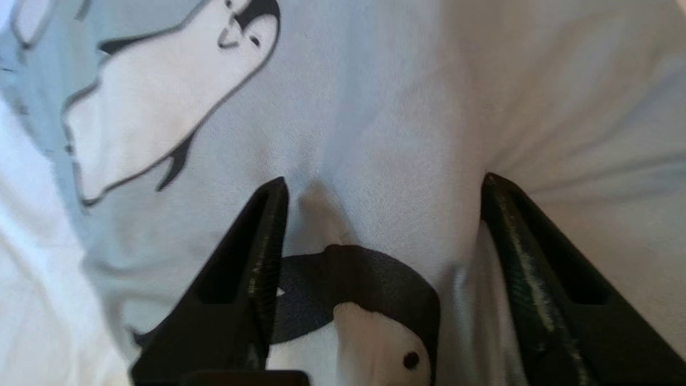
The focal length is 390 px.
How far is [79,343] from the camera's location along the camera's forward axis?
0.908 ft

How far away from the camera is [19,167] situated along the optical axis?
331 mm

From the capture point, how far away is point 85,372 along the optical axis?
270mm

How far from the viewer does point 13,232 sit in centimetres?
31.2

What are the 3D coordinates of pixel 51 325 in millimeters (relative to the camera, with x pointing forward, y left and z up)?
(284, 208, -95)

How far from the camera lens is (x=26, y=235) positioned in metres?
0.310

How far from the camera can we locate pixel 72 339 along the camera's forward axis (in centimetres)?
27.8

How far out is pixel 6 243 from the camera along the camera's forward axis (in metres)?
0.310

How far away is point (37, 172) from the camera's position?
327 mm

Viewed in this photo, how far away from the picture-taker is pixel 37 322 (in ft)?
0.937
